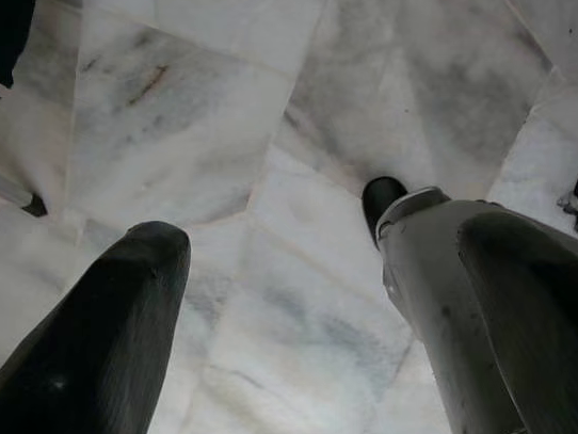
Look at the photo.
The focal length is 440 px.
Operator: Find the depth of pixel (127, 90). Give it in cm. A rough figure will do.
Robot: 65
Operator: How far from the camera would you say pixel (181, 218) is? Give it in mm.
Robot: 658
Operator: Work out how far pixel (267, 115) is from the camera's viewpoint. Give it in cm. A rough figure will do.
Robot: 62
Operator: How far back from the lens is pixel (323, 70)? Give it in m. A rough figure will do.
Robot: 0.60
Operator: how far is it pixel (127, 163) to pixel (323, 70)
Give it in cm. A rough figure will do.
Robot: 33
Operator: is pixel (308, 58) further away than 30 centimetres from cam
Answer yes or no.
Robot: yes
